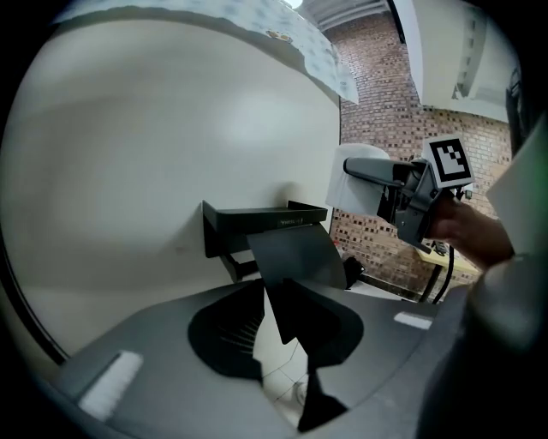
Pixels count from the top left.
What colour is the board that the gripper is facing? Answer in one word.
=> White
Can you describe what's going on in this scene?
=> A wide-angle camera looks over a dark gripper towards a large pale board with a dark tray on it. To the right, a person's hand holds a grey device with a black-and-white square marker on it. Behind that is a brick-patterned surface.
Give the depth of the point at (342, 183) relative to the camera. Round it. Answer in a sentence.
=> The camera is 18 cm from the point at (342, 183).
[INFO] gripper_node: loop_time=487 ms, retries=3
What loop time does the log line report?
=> 487 ms
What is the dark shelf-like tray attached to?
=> The dark tray is on the large white board.
